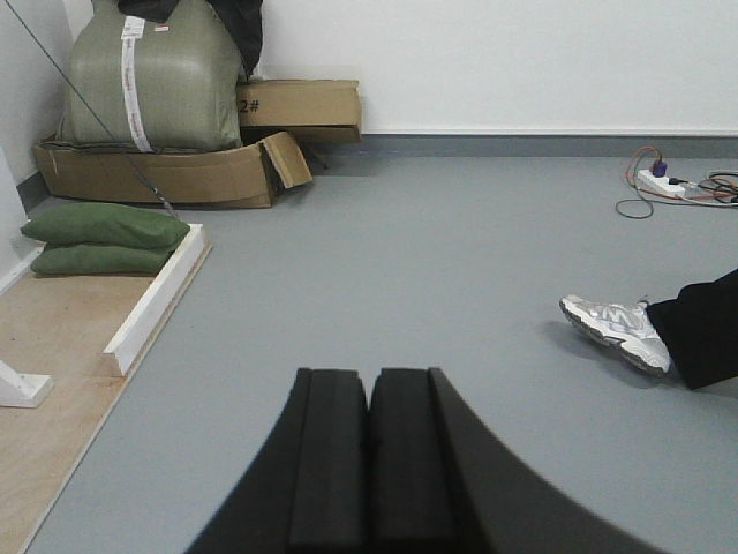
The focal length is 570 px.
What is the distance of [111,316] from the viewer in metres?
1.618

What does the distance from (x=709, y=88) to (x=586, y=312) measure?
1.522m

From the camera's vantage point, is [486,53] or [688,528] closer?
[688,528]

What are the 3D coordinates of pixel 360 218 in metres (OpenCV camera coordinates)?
(-0.028, -0.148, 2.132)

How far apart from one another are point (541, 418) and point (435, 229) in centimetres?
90.3

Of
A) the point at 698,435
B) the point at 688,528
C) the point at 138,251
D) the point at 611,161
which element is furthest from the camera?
the point at 611,161

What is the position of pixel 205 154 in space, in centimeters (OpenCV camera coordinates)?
(-58.1, -37.5, 206.5)

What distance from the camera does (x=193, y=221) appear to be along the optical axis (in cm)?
214.2

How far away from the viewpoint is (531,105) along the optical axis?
8.154ft

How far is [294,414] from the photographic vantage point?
11.4cm

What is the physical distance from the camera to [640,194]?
225.4 cm

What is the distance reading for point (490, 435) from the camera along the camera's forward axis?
107mm

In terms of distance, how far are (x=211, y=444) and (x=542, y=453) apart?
0.704 m

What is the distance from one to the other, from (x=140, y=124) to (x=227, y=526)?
2.139 m

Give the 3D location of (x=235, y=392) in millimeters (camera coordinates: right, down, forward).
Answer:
(-315, 322, 1374)

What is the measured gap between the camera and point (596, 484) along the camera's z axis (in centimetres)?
114.4

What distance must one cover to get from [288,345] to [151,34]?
1.278 metres

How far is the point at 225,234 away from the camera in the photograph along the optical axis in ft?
6.702

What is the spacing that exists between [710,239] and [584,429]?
106.9 centimetres

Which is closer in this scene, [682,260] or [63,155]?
[682,260]

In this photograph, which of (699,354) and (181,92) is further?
(181,92)

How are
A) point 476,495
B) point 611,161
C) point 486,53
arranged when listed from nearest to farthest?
point 476,495 → point 486,53 → point 611,161

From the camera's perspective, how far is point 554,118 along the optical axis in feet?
8.227
